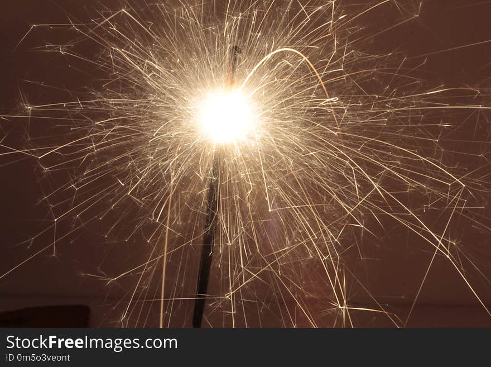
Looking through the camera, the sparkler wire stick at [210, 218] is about 19 centimeters away.
